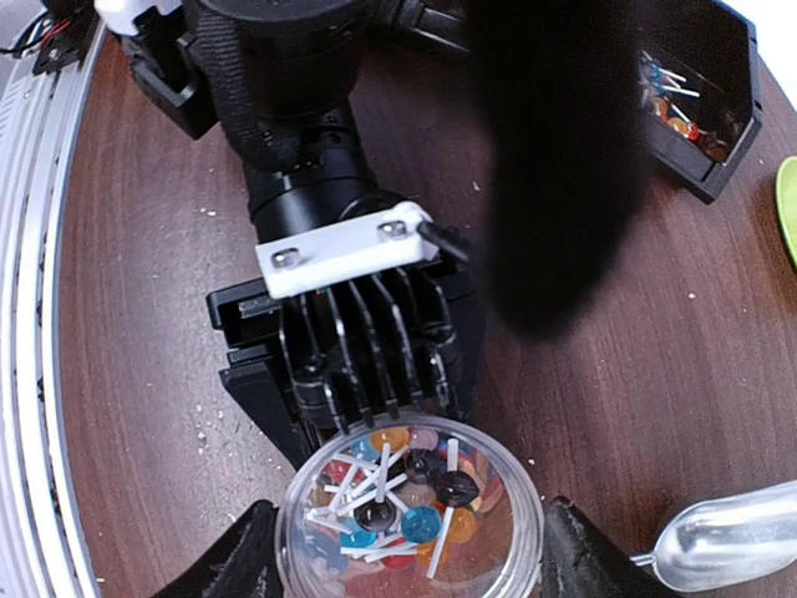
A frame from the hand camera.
the silvery curved scoop above/below tool axis (wrist cam): 0.11 meters down.
the silvery curved scoop left/right of gripper: Right.
the silvery curved scoop distance along gripper axis: 0.03 meters.
